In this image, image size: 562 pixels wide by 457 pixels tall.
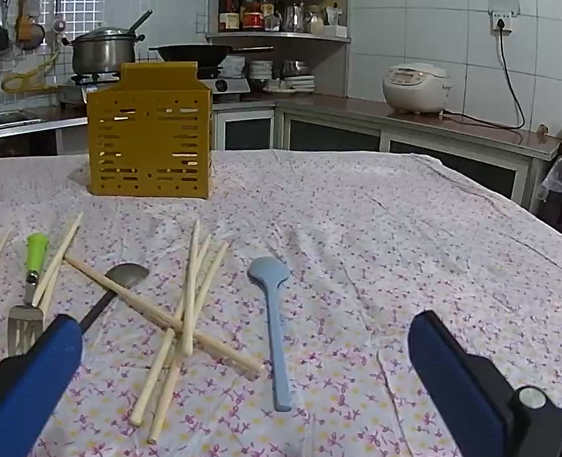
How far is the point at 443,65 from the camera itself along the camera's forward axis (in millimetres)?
1591

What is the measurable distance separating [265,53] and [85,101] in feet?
4.076

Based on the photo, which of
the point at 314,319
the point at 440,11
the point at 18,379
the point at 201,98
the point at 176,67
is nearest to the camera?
the point at 18,379

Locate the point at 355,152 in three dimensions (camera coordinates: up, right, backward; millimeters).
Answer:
(140, 142, -729)

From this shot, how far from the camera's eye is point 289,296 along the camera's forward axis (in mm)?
290

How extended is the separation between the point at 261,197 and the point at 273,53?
6.068ft

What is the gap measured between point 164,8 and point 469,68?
147.0 centimetres

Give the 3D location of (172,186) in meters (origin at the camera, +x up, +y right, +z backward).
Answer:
(0.051, -0.132, -0.466)

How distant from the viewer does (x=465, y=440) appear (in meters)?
0.075

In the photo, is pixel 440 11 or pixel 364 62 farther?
pixel 364 62

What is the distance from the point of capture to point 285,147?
1.658 m

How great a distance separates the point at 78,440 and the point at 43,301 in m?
0.128

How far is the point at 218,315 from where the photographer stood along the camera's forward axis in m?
0.262

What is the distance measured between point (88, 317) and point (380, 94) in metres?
1.887

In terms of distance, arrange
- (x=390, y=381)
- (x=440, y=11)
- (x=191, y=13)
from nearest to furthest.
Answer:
1. (x=390, y=381)
2. (x=440, y=11)
3. (x=191, y=13)

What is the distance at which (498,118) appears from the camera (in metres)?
1.484

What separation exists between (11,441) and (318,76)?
2.237m

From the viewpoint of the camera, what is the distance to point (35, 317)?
20.6cm

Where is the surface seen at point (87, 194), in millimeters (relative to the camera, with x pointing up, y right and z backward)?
(41, -244, -458)

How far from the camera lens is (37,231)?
0.349 meters

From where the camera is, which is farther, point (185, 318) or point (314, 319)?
point (314, 319)

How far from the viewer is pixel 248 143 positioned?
1.584 meters

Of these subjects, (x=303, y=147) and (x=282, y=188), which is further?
(x=303, y=147)
